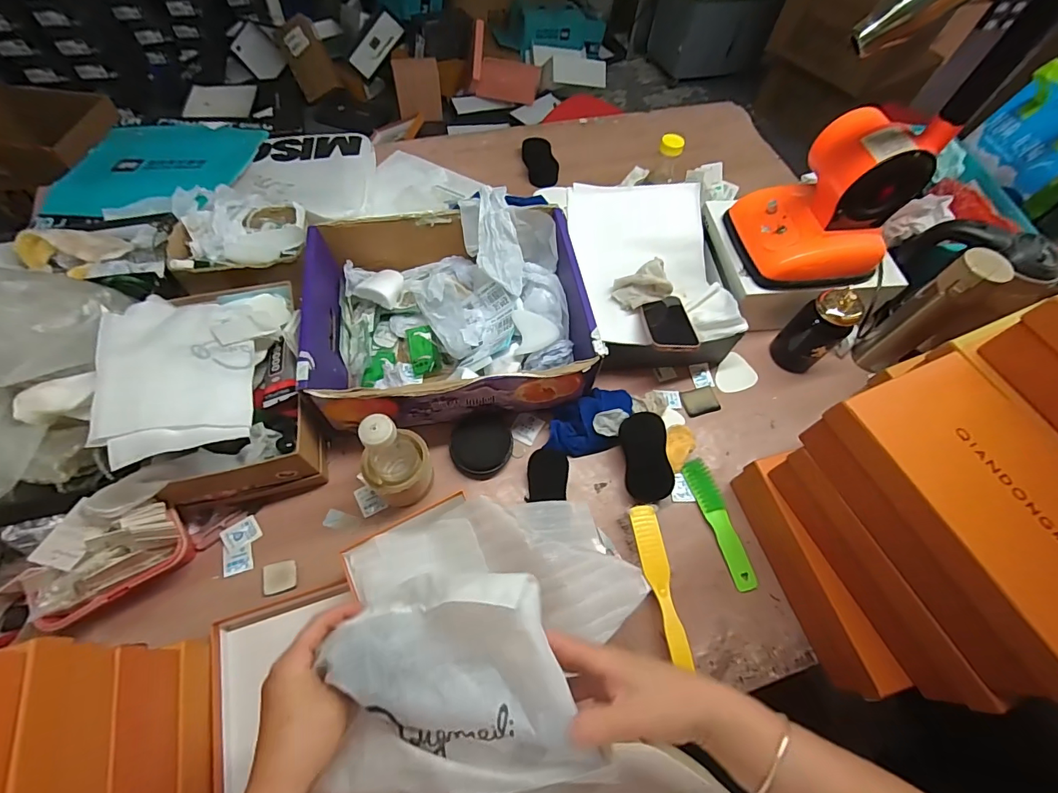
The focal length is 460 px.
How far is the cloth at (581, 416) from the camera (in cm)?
71.5
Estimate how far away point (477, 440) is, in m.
0.670
